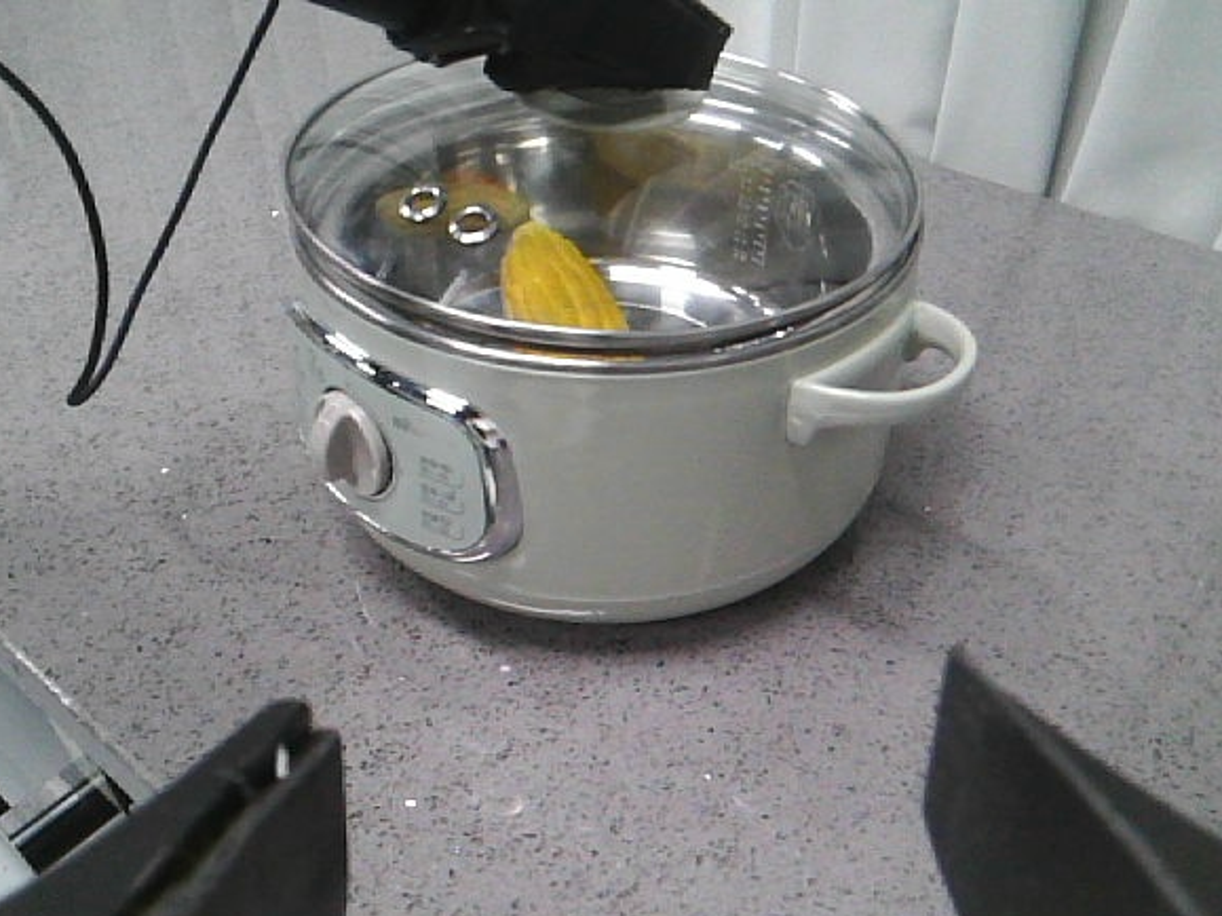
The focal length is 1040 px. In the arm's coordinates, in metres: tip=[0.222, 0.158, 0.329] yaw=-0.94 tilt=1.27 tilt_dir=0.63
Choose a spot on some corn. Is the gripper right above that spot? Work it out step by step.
Corn: pixel (554, 285)
Spot straight below the gripper: below the picture
Error right in the picture ≈ -0.028 m
Error up in the picture ≈ 0.319 m
Picture right, in the arm's axes = (cos(yaw), sin(yaw)) = (cos(-0.94), sin(-0.94)) = (0.590, -0.808)
Picture up, in the arm's axes = (-sin(yaw), cos(yaw)) = (0.808, 0.590)
Move = error right * picture right + error up * picture up = -0.028 * (0.590, -0.808) + 0.319 * (0.808, 0.590) = (0.241, 0.211) m
Goal = tip + move = (0.222, 0.158) + (0.241, 0.211) = (0.463, 0.369) m
Distance to move = sqrt(0.241^2 + 0.211^2) = 0.320 m
Lined up (within 0.02 m)? 0.320 >= 0.02, so no
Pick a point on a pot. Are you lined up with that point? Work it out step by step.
Pot: pixel (655, 469)
Spot straight below the gripper: below the picture
Error right in the picture ≈ 0.010 m
Error up in the picture ≈ 0.196 m
Picture right, in the arm's axes = (cos(yaw), sin(yaw)) = (cos(-0.94), sin(-0.94)) = (0.590, -0.808)
Picture up, in the arm's axes = (-sin(yaw), cos(yaw)) = (0.808, 0.590)
Move = error right * picture right + error up * picture up = 0.010 * (0.590, -0.808) + 0.196 * (0.808, 0.590) = (0.164, 0.108) m
Goal = tip + move = (0.222, 0.158) + (0.164, 0.108) = (0.386, 0.266) m
Distance to move = sqrt(0.164^2 + 0.108^2) = 0.196 m
Lined up (within 0.02 m)? 0.196 >= 0.02, so no
